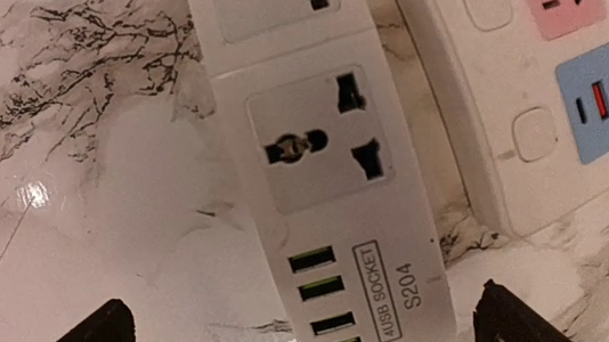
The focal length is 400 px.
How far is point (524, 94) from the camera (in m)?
0.106
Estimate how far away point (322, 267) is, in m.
0.107
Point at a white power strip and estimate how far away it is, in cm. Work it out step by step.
Position in the image: (316, 128)
Edges: (234, 158), (399, 106)
Size in the image = sqrt((399 - 234)^2 + (158 - 106)^2) = 173 px
Physical size ≈ 4.8 cm
Depth = focal length * physical size / size in the image = 400 * 4.8 / 173 = 11.1 cm
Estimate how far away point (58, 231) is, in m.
0.139
